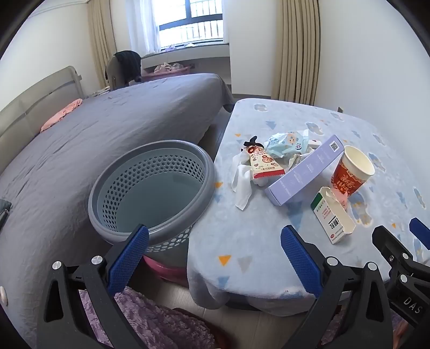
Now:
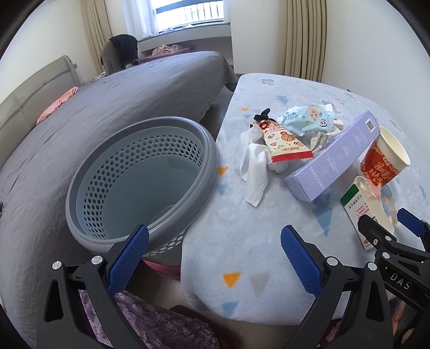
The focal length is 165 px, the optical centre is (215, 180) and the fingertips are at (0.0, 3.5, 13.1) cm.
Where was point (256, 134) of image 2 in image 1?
[244, 157]
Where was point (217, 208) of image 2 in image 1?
[214, 211]
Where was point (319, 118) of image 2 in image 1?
[296, 142]
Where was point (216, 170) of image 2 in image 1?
[214, 184]
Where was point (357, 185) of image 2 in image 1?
[321, 193]
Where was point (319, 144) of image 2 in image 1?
[295, 163]
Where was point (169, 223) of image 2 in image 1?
[178, 222]
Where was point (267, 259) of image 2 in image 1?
[250, 247]
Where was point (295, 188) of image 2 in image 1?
[270, 196]
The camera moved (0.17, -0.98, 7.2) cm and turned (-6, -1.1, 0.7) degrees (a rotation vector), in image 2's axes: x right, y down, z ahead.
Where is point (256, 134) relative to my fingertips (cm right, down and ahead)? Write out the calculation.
Match in image 1: (244, 157)
Lens distortion: small
Without the rotation = (244, 157) rotated by (6, 1.1, -0.7) degrees = (248, 139)
Shift in x = 248 - 256 = -8 px, too small to triangulate
Estimated depth ≈ 20.3 cm
Right of the camera ≈ 5.3 cm
Down from the camera ≈ -5.9 cm
Offset = (right, down, depth) - fingertips = (5.3, -5.9, 20.3) - (0.0, 3.5, 13.1) = (5.3, -9.4, 7.2) cm
Between the fingers? no
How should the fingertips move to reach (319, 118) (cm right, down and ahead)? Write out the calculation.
Match in image 1: (296, 142)
Lens distortion: too large to triangulate
Estimated depth ≈ 20.2 cm
Right of the camera ≈ 15.9 cm
Down from the camera ≈ -9.4 cm
Offset = (right, down, depth) - fingertips = (15.9, -9.4, 20.2) - (0.0, 3.5, 13.1) = (15.9, -12.9, 7.1) cm
Between the fingers? no
